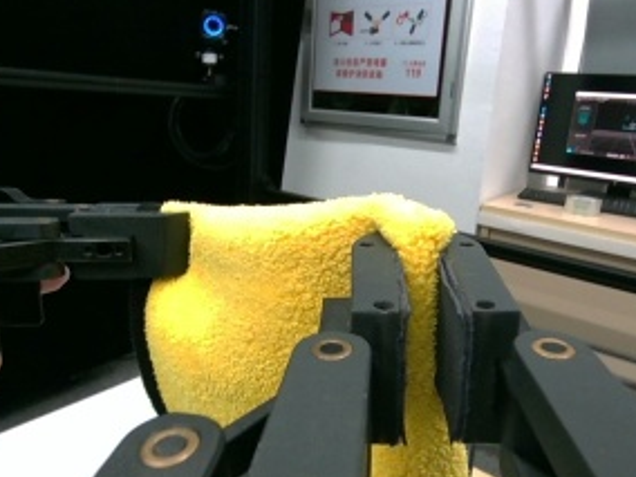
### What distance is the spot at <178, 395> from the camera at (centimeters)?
17.9 cm.

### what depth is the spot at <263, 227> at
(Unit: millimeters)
156 mm.

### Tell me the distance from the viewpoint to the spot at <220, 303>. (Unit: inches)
6.6 in.

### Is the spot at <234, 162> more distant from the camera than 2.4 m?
No.

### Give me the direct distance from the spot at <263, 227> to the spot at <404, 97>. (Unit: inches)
60.1 in.

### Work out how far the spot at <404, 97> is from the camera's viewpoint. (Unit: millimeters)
1579 mm.

